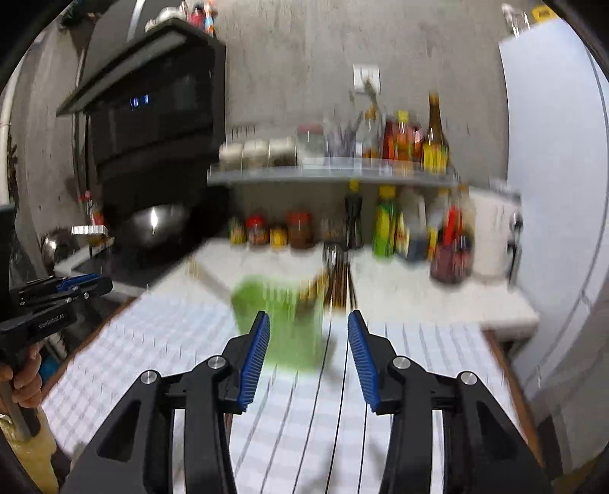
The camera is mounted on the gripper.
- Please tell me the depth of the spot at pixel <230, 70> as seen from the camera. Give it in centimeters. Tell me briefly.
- The distance from the camera to the spot at pixel <230, 70> is 63.4 centimeters.
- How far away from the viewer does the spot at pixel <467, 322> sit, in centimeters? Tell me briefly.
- The spot at pixel <467, 322> has a depth from the camera of 45.2 centimeters.
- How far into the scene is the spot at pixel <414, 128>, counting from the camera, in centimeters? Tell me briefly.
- The estimated depth of the spot at pixel <414, 128> from the camera is 57.6 centimeters.
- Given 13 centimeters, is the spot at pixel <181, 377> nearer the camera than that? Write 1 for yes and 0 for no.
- 1
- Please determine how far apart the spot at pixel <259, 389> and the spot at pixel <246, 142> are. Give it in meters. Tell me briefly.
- distance from the spot at pixel <259, 389> to the spot at pixel <246, 142> is roughly 0.786 meters
